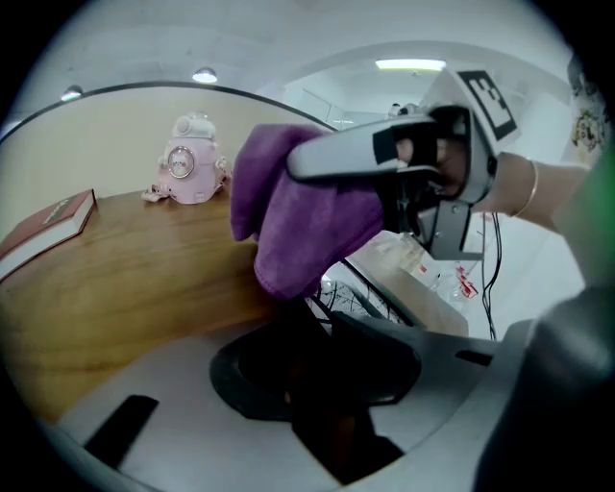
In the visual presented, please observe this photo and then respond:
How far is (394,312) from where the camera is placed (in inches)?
5.14

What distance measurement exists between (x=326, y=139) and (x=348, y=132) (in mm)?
18

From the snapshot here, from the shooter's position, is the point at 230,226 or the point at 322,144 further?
the point at 230,226

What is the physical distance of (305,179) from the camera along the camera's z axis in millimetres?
111

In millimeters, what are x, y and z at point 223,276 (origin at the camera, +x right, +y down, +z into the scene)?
(-86, 33, 130)

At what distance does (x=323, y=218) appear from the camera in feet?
0.39

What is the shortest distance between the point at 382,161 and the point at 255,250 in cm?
16.4

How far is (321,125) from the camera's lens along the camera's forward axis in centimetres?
44.3

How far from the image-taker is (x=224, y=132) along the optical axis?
0.946 ft

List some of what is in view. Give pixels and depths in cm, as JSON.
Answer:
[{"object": "cloth", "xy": [297, 225], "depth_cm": 12.1}]

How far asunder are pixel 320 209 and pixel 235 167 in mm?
84

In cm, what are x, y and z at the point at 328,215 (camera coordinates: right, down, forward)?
(1.5, -2.3, 11.7)

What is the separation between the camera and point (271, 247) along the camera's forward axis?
12.5 centimetres

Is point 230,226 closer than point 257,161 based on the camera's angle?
No

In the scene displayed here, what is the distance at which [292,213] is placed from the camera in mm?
120

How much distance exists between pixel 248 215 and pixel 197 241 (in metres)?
0.10

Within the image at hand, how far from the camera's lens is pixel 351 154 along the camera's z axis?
95 millimetres

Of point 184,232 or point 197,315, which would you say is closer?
point 197,315
